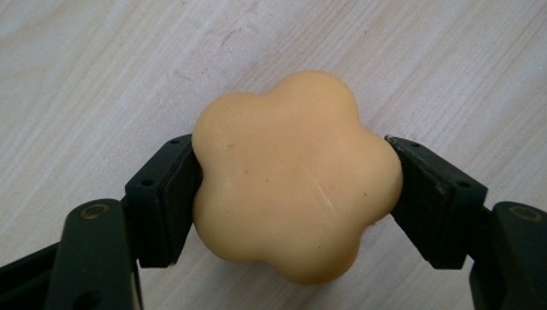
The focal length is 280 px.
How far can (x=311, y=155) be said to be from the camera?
0.077 metres

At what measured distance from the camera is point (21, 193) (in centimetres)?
12.0

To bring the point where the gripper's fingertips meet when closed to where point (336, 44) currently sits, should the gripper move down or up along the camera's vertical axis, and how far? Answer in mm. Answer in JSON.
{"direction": "up", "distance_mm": 51}

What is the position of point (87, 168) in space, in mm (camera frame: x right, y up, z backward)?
(-81, -6, -121)

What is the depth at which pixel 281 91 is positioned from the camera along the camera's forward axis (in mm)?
84

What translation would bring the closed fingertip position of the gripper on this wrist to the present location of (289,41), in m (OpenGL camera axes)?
(-0.003, 0.052, -0.013)

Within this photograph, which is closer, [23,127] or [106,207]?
[106,207]

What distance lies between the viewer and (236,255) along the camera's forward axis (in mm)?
76

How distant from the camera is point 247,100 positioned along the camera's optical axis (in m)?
0.084

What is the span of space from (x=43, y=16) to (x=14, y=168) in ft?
0.227

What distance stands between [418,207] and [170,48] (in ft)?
0.381

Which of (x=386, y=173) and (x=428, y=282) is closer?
(x=386, y=173)

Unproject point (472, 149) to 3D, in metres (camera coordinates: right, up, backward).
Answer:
(0.087, 0.003, -0.122)

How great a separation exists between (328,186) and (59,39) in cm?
13.5

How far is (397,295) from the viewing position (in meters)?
0.118

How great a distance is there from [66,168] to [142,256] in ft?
0.253

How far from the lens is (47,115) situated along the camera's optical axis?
0.122 meters

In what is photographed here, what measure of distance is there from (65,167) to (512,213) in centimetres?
15.7

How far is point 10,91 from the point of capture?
12.3 centimetres

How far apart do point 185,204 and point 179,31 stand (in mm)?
84

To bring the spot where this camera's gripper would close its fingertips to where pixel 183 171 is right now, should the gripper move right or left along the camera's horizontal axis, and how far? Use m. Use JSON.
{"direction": "left", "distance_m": 0.036}

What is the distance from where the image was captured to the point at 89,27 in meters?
0.125

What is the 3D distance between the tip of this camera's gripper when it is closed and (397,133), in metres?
0.047

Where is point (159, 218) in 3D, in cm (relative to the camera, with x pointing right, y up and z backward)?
(-2.8, -1.6, -6.8)

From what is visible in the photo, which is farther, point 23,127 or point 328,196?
point 23,127
